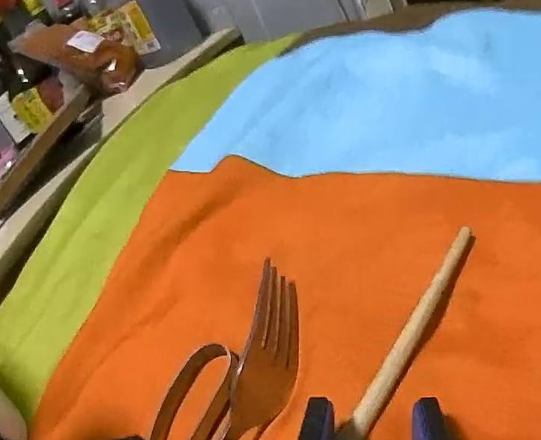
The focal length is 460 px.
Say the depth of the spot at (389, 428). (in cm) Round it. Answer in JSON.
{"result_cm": 12}
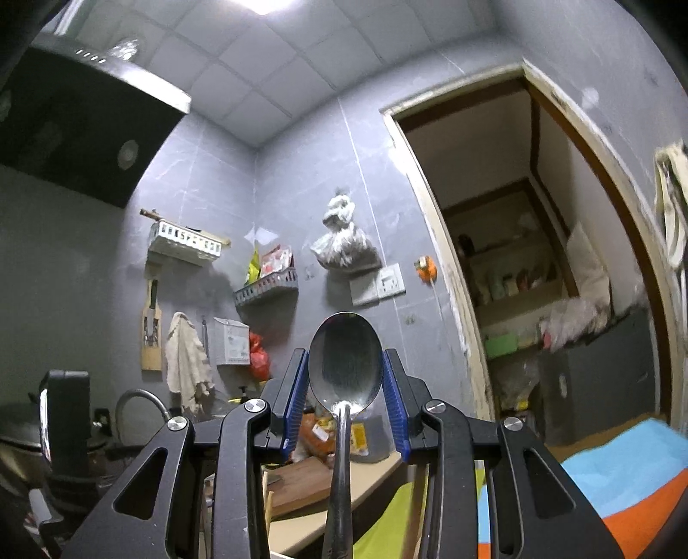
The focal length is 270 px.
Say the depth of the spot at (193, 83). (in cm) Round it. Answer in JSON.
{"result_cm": 87}
